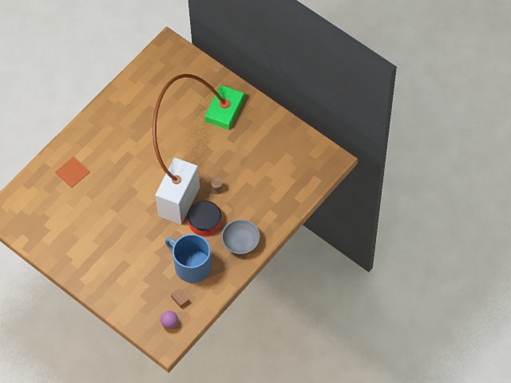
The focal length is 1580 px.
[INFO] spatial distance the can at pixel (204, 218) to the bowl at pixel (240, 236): 0.10 m
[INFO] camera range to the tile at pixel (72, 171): 4.04 m
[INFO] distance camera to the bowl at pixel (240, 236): 3.95 m
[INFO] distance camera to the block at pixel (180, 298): 3.86 m
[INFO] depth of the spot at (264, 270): 4.84 m
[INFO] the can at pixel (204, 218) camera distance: 3.94 m
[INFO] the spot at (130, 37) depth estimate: 5.25 m
